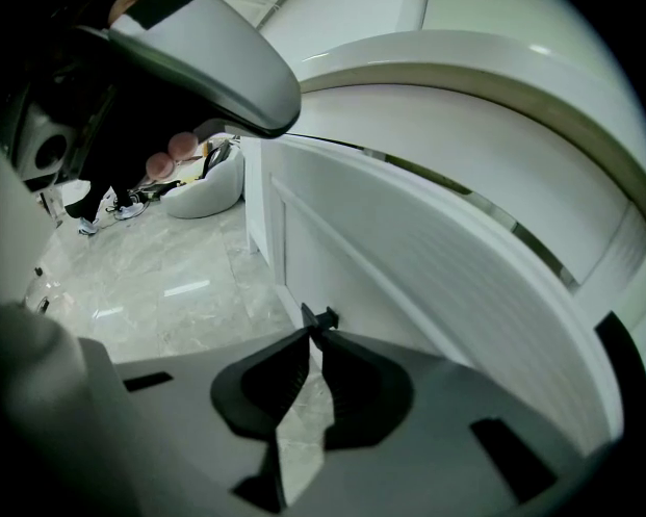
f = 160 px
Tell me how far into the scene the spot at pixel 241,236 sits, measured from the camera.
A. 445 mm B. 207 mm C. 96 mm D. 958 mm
D
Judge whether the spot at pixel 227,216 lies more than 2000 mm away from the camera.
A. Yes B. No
B
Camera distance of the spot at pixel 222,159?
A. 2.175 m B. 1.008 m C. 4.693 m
B
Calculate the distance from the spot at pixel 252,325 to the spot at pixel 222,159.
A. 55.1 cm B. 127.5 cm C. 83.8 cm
B
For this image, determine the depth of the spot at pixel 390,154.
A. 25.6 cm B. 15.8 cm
B
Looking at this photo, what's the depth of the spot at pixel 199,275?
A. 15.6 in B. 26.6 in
B
